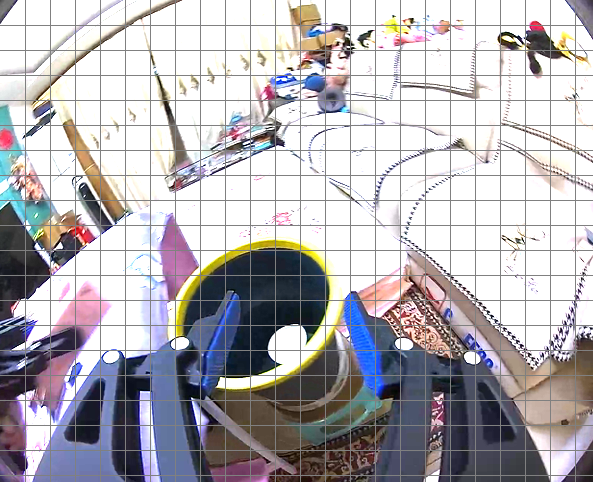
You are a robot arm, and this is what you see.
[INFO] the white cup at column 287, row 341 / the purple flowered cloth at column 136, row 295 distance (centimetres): 26.0
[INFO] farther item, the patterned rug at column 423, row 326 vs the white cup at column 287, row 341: patterned rug
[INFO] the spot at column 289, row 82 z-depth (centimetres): 186.4
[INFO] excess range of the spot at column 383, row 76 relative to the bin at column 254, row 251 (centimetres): 92.7
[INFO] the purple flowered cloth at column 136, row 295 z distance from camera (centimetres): 28.0
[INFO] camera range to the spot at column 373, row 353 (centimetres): 7.5
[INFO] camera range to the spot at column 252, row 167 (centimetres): 208.9
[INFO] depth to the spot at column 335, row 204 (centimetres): 125.4
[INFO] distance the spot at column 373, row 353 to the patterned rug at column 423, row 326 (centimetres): 91.7
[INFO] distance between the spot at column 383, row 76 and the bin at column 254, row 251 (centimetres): 161.4
